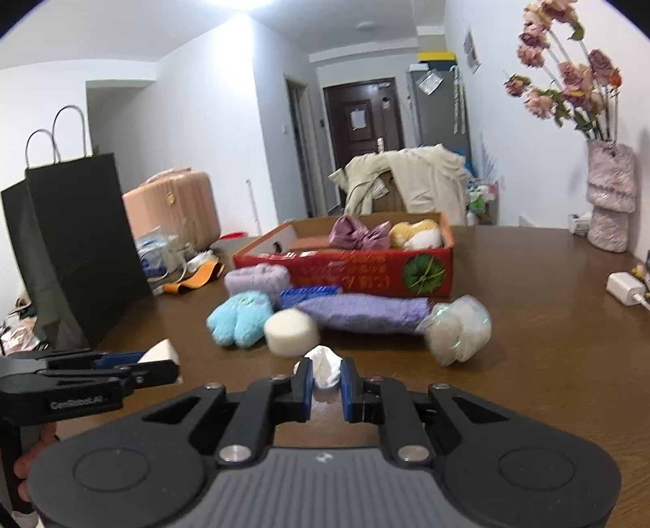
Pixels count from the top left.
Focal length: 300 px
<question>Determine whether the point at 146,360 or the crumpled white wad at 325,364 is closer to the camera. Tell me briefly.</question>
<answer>Looks like the crumpled white wad at 325,364.</answer>
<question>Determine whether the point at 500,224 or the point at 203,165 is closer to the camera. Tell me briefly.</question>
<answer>Looks like the point at 500,224.</answer>
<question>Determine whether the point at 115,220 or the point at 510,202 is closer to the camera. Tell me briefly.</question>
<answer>Looks like the point at 115,220.</answer>
